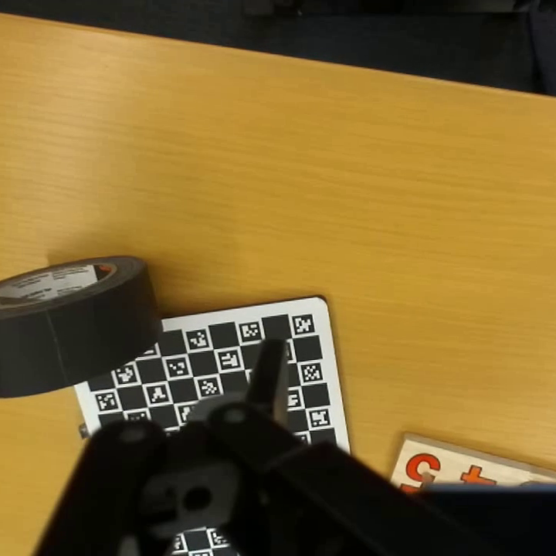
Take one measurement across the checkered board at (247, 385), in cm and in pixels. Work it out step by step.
Actual size ≈ 20.1 cm
Edges: (82, 409), (337, 372)
Size in the image = √((337 - 82)² + (409 - 372)²) = 258 px
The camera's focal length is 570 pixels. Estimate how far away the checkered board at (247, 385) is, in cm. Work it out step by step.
Distance from the camera = focal length · actual size / size in the image = 570 · 20.1 / 258 = 44.4 cm
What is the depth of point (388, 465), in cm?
46.7
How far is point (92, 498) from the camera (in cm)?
9.1
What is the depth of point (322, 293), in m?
0.422
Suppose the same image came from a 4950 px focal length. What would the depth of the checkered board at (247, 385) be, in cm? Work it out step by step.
Distance from the camera = focal length · actual size / size in the image = 4950 · 20.1 / 258 = 385.6 cm
